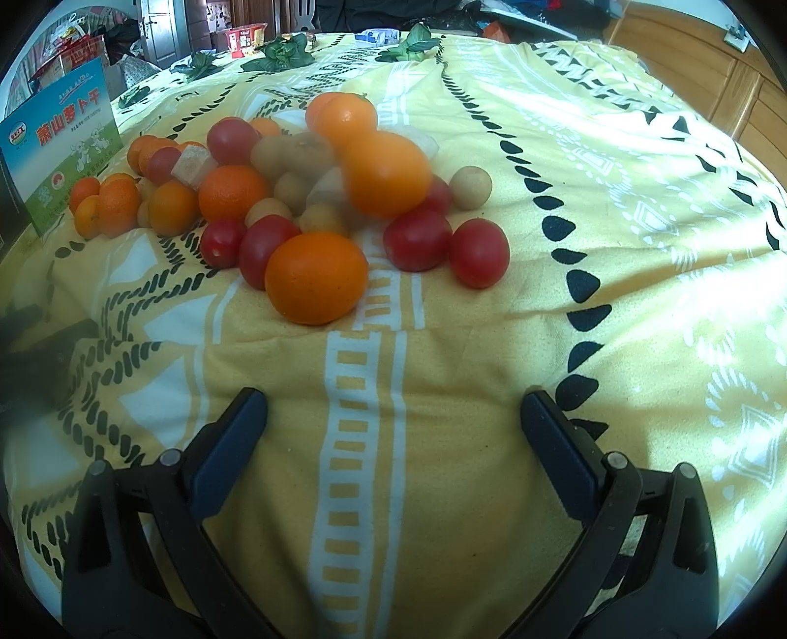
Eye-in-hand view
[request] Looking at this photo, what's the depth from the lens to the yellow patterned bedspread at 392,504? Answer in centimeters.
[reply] Roughly 7.6 cm.
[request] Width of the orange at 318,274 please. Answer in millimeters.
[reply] Somewhere near 38 mm.
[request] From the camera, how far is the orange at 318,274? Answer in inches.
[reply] Depth: 4.0 in.
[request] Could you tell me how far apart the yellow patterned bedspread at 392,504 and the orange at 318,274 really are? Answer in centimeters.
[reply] Best guess: 7.8 cm.
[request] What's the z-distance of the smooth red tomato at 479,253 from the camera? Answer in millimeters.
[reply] The smooth red tomato at 479,253 sits about 111 mm away.
